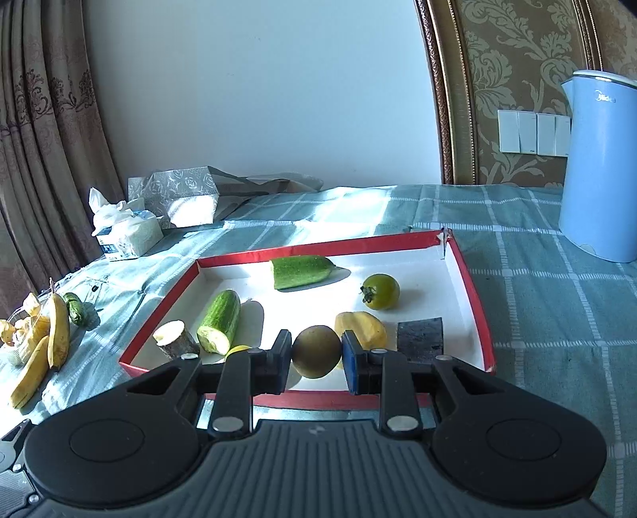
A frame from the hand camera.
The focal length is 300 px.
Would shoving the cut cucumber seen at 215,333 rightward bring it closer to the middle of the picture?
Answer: Yes.
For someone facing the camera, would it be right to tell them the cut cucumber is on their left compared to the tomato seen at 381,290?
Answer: No.
